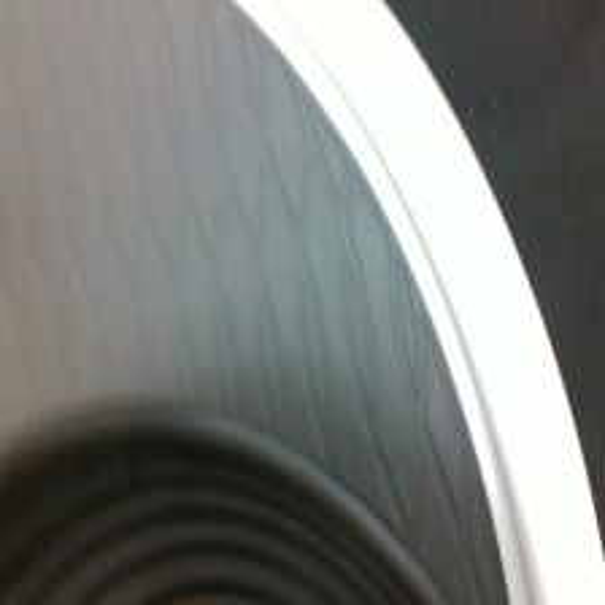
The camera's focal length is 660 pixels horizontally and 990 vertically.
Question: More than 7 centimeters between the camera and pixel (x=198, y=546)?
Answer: Yes

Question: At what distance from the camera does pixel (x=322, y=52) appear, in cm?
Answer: Approx. 13.7 centimeters

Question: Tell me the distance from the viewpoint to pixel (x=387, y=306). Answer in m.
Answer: Approx. 0.133 meters

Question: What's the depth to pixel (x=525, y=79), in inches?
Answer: Approx. 11.9 inches

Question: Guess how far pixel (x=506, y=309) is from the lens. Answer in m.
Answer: Approx. 0.128 meters

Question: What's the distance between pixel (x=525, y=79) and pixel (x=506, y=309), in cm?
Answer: Approx. 19.6 centimeters

